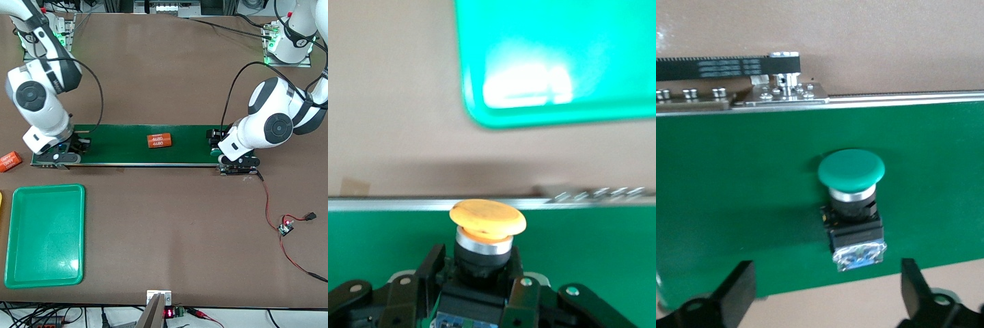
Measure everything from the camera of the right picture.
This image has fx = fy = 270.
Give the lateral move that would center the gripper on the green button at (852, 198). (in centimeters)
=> 1.4 centimeters to the right, approximately.
